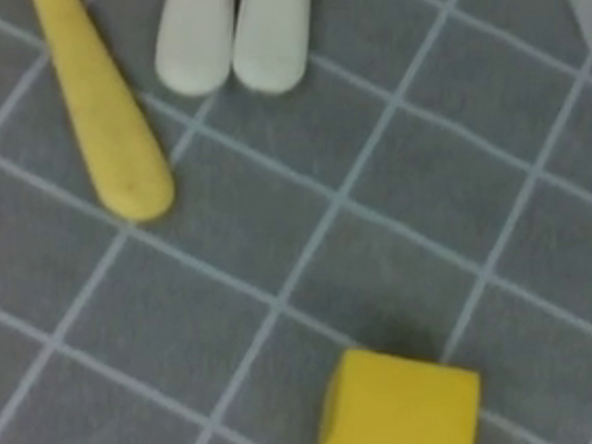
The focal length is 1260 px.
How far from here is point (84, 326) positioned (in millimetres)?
352

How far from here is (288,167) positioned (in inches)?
14.97

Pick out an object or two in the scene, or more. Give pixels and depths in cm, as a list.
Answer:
- yellow block [397,438]: 31.3 cm

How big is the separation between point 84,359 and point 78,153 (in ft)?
0.21

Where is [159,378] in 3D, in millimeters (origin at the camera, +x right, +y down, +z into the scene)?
(-38, 43, 349)

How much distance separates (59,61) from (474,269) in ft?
0.45

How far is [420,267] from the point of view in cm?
37.3

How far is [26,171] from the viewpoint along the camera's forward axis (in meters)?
0.37

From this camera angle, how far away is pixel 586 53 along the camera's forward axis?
41.1 cm

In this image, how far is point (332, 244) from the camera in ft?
1.22

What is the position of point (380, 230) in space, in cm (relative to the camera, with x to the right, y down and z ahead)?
(2.5, 0.2, 37.6)

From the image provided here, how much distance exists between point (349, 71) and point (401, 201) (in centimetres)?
4.6

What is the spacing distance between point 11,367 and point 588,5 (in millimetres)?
212

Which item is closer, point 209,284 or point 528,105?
point 209,284

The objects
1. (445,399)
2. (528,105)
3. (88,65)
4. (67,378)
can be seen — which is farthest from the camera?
(528,105)

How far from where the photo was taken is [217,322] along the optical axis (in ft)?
1.17

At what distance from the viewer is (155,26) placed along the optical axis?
39.3cm
